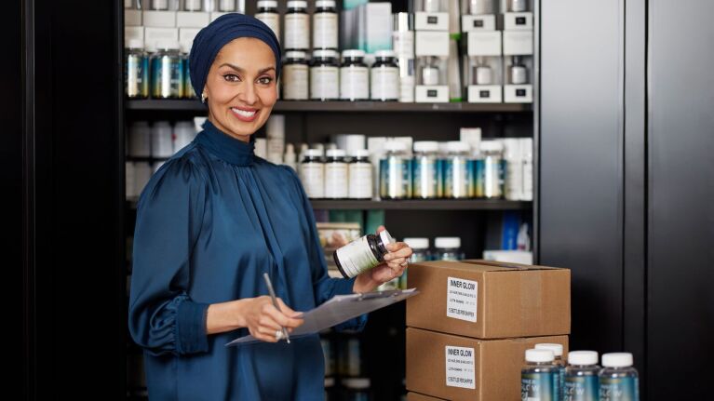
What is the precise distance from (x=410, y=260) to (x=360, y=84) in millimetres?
680

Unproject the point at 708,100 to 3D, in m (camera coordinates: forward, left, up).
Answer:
(2.77, -1.11, 0.32)

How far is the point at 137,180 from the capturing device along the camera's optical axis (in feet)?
10.6

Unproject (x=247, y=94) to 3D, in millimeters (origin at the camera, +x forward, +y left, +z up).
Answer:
(2152, 270, 261)

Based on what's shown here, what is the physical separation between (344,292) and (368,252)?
244 millimetres

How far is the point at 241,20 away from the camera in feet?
7.06

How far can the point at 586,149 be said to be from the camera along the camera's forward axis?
2.95 meters

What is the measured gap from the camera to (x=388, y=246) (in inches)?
83.8

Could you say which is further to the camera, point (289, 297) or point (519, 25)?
point (519, 25)

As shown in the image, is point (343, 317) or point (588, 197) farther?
point (588, 197)

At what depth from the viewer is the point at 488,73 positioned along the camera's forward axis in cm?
328

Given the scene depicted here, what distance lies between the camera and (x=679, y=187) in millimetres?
2807

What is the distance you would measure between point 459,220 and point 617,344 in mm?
992

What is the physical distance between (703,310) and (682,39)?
87 centimetres

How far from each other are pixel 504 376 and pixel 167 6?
6.20 ft

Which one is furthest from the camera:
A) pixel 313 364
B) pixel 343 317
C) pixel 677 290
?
pixel 677 290

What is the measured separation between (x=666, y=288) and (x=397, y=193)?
3.22 ft

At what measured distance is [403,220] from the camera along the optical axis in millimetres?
3701

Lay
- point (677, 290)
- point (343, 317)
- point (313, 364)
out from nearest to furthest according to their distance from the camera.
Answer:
point (343, 317)
point (313, 364)
point (677, 290)

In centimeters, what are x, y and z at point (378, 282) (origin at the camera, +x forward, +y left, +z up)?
(227, -6, -21)

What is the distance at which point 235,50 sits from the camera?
2.15 m

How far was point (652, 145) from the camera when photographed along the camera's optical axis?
2838 millimetres

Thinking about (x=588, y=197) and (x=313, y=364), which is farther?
(x=588, y=197)
